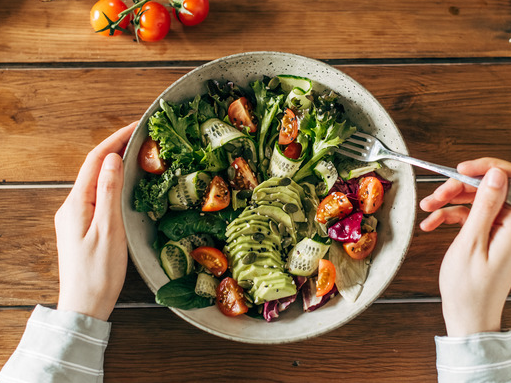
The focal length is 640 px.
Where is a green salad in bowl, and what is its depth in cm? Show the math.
Pixel: (265, 198)
Edge pixels: (181, 78), (347, 320)
Apparent size = √((347 − 181)² + (320 − 78)²) = 293 px
Real size ≈ 25.8 cm
Distance from the camera = focal length × real size ÷ apparent size = 640 × 25.8 ÷ 293 = 56.4 cm
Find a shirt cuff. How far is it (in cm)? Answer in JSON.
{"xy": [59, 356], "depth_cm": 52.8}
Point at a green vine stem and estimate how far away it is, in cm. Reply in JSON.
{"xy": [146, 0], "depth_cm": 62.3}
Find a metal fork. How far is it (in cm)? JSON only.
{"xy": [378, 152], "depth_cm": 55.7}
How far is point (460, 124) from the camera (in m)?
0.644
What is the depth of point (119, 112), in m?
0.631
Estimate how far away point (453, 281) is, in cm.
54.6
